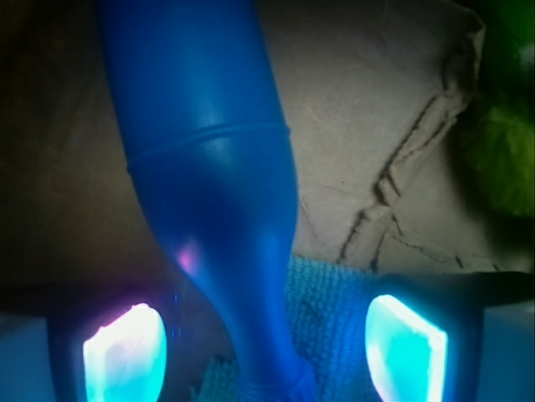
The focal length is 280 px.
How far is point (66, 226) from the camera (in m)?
0.071
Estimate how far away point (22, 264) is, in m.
0.070
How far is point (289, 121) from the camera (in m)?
0.074
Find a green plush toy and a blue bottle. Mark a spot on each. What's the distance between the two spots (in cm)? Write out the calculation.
Green plush toy: at (497, 127), depth ≈ 6.0 cm
Blue bottle: at (202, 121), depth ≈ 4.7 cm
Difference in the image plane ≈ 6.7 cm
Depth difference = 6.0 − 4.7 = 1.3 cm
Straight-line distance = √(difference in the image plane² + depth difference²) = √(6.7² + 1.3²) = 6.8 cm
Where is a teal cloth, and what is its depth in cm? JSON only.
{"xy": [328, 295], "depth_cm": 6.9}
